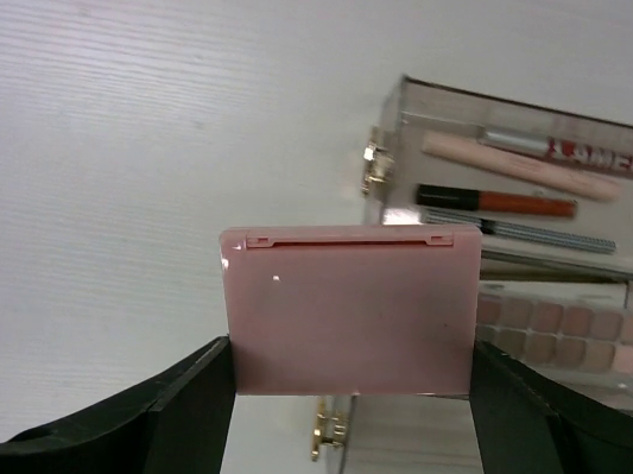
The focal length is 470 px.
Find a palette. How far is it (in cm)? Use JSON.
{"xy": [575, 337], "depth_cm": 29.9}
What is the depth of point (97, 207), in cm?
27.6
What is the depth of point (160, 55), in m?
0.27
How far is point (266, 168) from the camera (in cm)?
28.3
